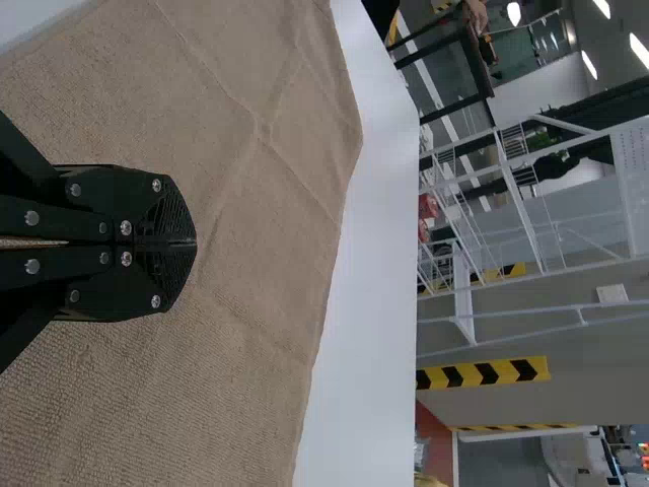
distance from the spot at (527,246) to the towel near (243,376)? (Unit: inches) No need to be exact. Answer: Approximately 95 inches.
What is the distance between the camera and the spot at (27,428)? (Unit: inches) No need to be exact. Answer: Approximately 8 inches.
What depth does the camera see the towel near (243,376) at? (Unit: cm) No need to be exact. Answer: Approximately 31 centimeters.
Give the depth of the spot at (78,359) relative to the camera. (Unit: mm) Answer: Approximately 217 millimeters.
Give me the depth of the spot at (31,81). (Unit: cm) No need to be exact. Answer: Approximately 24 centimeters.
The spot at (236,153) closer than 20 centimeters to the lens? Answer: No.
